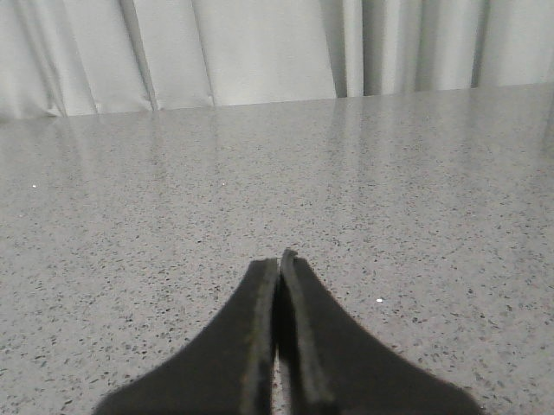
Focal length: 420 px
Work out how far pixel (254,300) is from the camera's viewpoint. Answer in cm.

9 centimetres

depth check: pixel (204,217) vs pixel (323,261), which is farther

pixel (204,217)

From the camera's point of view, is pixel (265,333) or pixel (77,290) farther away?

pixel (77,290)

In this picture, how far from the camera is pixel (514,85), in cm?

67 centimetres

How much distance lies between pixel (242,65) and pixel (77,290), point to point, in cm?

48 centimetres

